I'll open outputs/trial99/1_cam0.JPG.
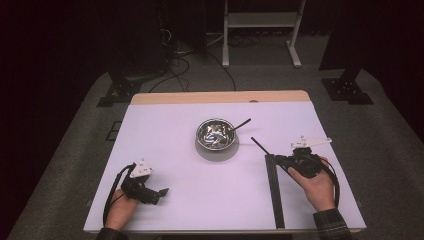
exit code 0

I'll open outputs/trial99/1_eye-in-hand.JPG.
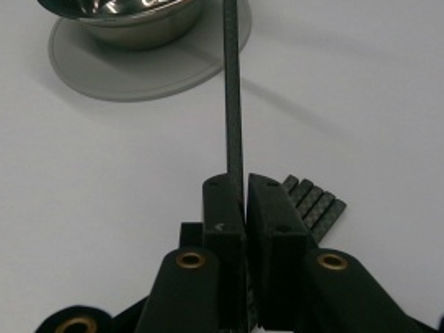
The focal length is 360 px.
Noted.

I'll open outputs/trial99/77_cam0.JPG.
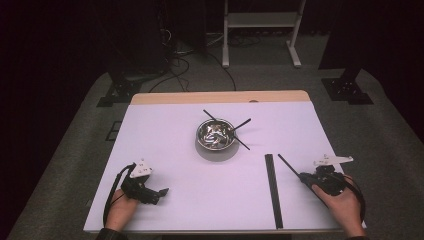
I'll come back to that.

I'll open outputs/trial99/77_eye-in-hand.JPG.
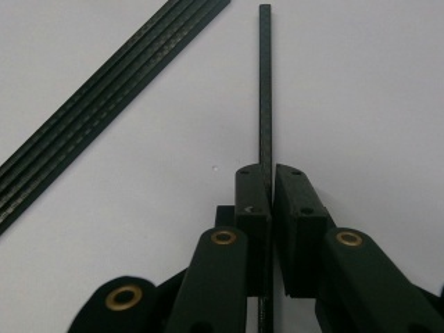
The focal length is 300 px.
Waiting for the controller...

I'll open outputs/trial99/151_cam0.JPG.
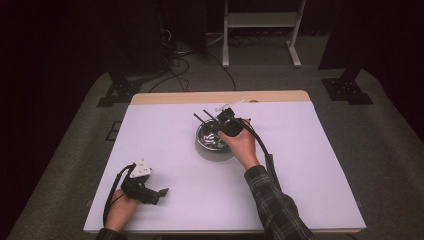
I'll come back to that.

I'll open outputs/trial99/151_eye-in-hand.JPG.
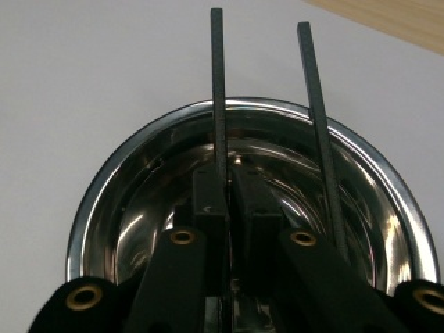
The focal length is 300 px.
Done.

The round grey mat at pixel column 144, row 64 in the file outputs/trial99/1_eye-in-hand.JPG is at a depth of 250 millimetres.
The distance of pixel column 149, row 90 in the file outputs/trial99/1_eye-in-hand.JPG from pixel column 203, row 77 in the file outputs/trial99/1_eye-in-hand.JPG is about 37 millimetres.
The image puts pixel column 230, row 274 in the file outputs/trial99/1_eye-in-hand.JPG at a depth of 78 millimetres.
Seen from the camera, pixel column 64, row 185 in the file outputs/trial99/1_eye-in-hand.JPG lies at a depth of 204 millimetres.
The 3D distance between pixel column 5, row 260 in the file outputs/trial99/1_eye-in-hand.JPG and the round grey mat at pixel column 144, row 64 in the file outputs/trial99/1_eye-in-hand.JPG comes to 153 millimetres.
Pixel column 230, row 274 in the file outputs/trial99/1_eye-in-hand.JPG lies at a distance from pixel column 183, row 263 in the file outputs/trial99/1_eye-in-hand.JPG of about 13 millimetres.
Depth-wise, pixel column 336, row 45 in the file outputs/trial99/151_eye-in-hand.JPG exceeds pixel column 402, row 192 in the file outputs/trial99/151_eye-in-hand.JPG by 112 millimetres.
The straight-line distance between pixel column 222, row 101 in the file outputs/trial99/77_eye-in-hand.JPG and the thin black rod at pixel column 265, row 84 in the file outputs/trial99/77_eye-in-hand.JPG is 21 millimetres.
